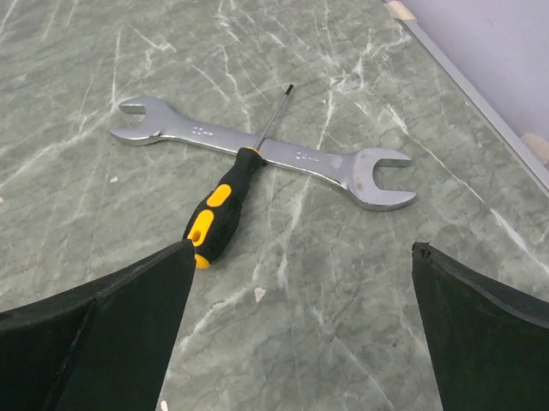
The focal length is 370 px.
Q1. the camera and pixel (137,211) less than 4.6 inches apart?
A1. No

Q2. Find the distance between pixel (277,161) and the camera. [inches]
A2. 10.2

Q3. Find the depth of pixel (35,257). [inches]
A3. 9.7

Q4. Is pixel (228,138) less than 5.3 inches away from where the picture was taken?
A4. No

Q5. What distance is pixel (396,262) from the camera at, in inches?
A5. 8.6

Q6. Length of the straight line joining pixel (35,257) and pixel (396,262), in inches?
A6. 8.8

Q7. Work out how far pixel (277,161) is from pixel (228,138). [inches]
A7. 1.6

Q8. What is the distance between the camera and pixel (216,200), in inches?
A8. 8.9

